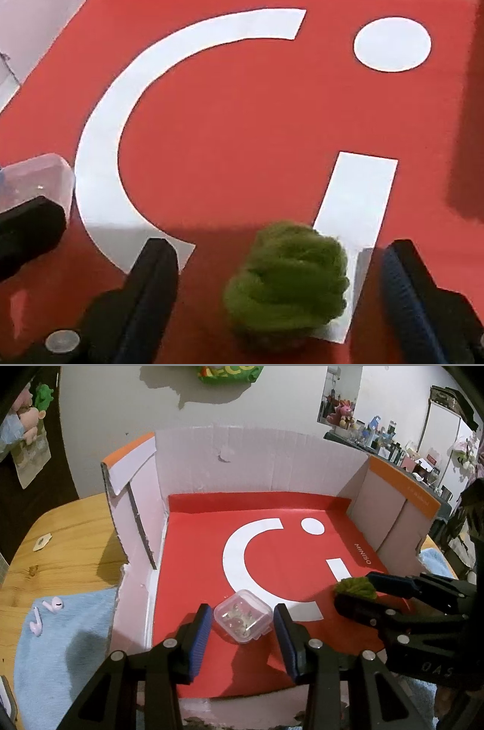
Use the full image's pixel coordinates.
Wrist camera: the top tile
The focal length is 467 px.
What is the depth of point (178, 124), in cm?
18.2
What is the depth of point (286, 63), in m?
0.191
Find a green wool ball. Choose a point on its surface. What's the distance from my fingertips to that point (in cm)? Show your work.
Where the fingertips would meet: at (281, 261), depth: about 12.9 cm
Green wool ball: at (286, 289), depth: about 10.2 cm
Forward = object depth - fingertip depth = 10.2 - 12.9 = -2.7 cm
Right of the fingertips: about 0.1 cm
Down from the fingertips: about -0.1 cm
Straight-line distance = sqrt(forward^2 + right^2 + down^2) = sqrt((-2.7)^2 + 0.1^2 + (-0.1)^2) = 2.7 cm
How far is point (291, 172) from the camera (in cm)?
15.8
